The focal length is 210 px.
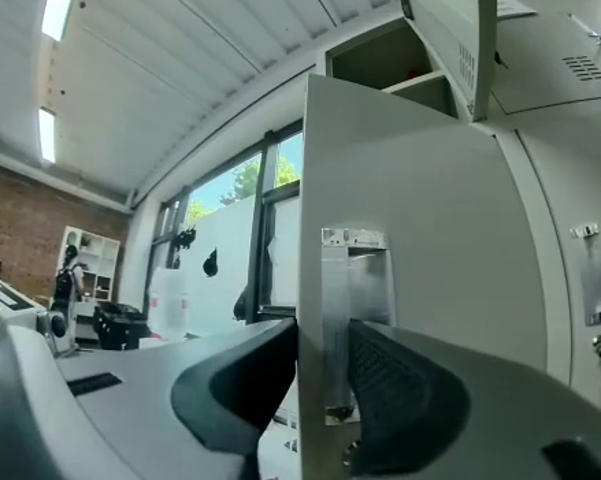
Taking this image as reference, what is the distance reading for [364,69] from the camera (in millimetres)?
487

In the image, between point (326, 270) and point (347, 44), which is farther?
point (347, 44)

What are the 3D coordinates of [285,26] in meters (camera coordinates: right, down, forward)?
(-0.152, -1.520, 1.058)

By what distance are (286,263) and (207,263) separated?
96.0 cm

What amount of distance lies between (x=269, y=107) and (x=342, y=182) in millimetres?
1739

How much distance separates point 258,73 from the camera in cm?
144.8

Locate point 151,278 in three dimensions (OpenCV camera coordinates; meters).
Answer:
(-2.324, 0.629, 2.926)

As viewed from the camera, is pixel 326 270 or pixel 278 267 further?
pixel 278 267

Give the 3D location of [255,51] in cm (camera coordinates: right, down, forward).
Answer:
(-39.6, -146.5, 125.1)

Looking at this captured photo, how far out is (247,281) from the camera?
1.545 metres

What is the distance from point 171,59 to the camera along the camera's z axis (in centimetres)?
125.0

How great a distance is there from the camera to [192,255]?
2.207 metres

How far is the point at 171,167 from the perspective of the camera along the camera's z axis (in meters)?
2.483

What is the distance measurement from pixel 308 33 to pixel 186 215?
247.6 centimetres

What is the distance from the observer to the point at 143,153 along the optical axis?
8.141ft

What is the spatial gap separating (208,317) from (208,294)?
0.207 m

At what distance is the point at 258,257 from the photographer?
4.673 feet

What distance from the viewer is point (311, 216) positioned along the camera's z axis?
0.383 feet

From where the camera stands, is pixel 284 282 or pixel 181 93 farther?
pixel 181 93

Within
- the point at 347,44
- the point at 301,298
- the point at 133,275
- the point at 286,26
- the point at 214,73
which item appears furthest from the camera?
the point at 133,275

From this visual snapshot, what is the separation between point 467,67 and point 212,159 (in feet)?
8.043

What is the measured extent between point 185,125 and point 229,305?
6.561ft

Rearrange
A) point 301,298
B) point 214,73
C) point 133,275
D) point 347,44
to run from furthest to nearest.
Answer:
point 133,275, point 214,73, point 347,44, point 301,298
